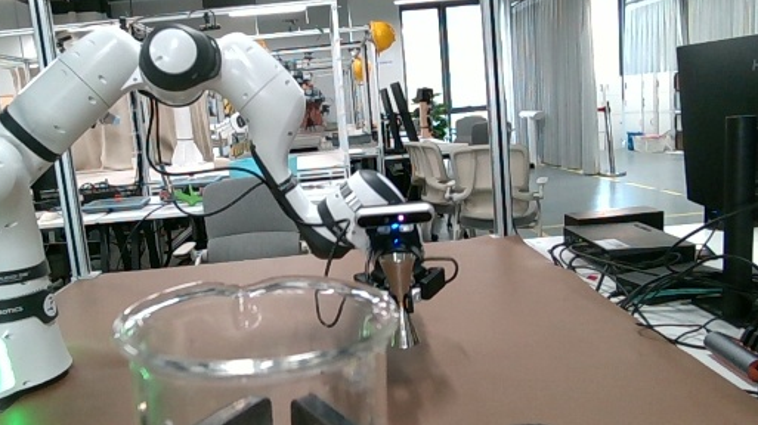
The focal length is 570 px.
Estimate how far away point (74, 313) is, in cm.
125.8
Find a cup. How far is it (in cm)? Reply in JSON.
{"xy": [259, 379], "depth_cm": 9.3}
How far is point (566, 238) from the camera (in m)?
1.401
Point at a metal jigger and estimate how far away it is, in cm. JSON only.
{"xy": [398, 266], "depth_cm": 82.6}
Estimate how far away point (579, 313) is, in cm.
99.1
